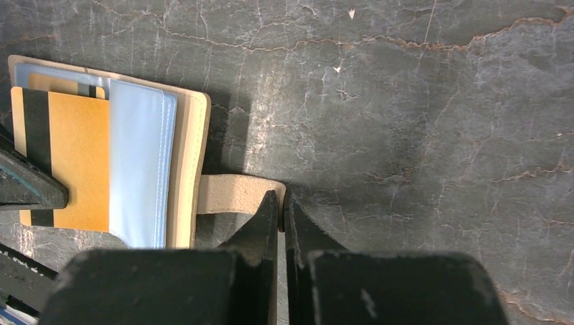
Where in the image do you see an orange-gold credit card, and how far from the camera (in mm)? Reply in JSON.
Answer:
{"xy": [74, 162], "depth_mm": 177}

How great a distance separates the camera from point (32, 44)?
187mm

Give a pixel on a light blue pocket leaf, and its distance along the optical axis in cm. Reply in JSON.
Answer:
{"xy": [139, 159], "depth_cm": 16.8}

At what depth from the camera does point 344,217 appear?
0.147 m

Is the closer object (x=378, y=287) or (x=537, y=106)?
(x=378, y=287)

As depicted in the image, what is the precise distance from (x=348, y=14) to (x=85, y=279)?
0.439 feet

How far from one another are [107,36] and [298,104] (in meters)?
0.122

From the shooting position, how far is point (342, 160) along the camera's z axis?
0.142 meters

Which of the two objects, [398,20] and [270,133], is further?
[270,133]

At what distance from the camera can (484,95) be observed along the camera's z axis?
11.9 cm

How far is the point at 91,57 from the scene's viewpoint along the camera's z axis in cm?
17.5

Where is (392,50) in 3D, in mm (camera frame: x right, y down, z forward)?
(46, -49, 126)

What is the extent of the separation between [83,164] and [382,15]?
185 mm

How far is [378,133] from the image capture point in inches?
5.29

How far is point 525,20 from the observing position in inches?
4.35

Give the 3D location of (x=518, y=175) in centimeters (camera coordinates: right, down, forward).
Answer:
(9.7, 0.5, 12.1)

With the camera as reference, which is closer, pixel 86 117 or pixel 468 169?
pixel 468 169

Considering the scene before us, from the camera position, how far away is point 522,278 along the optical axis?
12.8 cm
